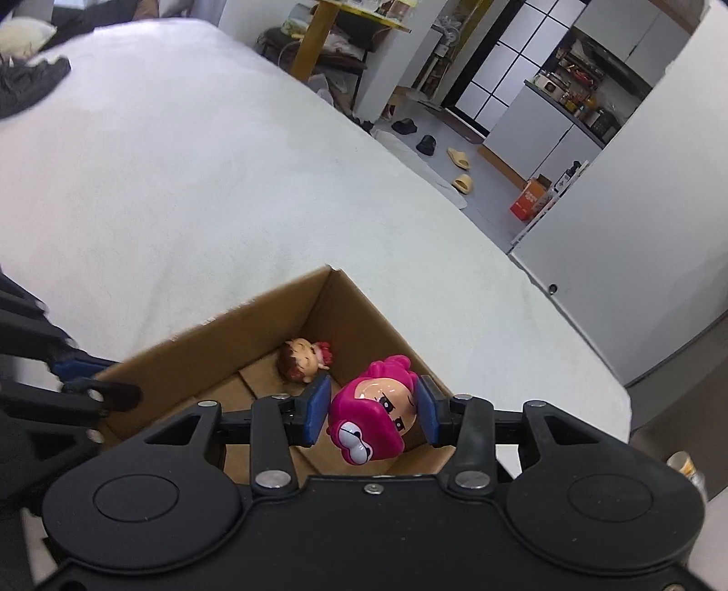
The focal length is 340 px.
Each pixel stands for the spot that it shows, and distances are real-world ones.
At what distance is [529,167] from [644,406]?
191.5cm

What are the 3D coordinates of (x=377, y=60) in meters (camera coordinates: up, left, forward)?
(1.232, -0.020, 1.410)

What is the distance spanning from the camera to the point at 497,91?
8.269 ft

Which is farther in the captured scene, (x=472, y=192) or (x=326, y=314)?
(x=472, y=192)

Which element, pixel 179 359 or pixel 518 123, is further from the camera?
pixel 518 123

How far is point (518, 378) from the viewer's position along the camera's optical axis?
1.405ft

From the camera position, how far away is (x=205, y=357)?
0.666ft

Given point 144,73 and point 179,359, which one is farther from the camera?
point 144,73

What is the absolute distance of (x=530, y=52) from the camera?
7.045ft

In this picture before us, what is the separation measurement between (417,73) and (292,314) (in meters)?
3.141

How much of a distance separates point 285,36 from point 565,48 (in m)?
2.328

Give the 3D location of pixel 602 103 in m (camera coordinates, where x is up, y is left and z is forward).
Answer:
(1.634, -1.878, 1.946)

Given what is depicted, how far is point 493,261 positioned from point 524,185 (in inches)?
84.00

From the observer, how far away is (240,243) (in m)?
0.355

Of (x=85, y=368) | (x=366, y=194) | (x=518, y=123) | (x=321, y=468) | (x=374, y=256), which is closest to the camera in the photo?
(x=85, y=368)

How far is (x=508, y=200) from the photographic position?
209.3cm

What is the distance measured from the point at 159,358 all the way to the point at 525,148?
107.31 inches

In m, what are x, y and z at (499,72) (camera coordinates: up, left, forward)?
(2.093, -1.146, 2.419)

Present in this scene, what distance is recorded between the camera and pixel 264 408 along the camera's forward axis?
88 mm

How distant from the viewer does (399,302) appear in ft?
1.355

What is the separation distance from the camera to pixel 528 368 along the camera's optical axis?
45.1 centimetres

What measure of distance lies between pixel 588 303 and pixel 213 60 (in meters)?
1.729

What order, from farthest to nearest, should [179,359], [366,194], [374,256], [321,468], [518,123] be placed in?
[518,123]
[366,194]
[374,256]
[321,468]
[179,359]
